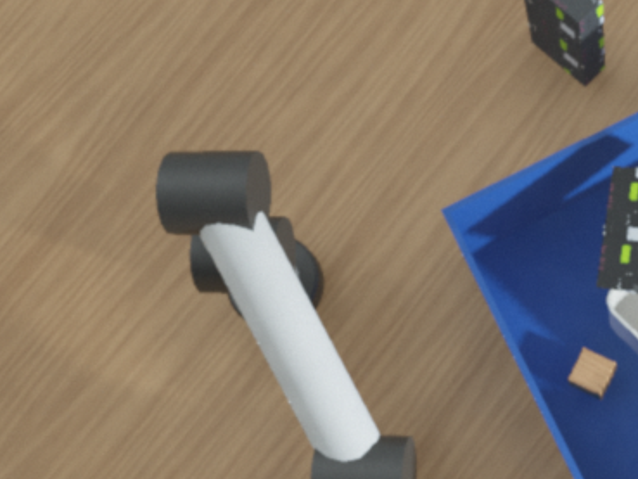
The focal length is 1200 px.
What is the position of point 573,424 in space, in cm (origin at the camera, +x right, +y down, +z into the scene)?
(28.8, 21.0, 135.0)

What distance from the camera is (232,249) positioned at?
1.232m

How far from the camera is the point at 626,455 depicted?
1325mm

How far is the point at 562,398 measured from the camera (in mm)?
1361

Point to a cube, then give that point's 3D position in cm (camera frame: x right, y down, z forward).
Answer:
[592, 374], at (30.3, 15.0, 132.1)

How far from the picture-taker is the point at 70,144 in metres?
1.618

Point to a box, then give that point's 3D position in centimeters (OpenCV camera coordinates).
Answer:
(564,19), at (27.6, -24.7, 133.1)

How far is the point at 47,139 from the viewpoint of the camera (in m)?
1.628

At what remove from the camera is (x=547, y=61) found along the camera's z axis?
4.878 feet

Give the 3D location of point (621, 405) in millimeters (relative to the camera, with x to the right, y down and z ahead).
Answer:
(342, 188, 1342)

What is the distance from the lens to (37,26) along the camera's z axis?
1.684m

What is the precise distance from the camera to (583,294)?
1389mm
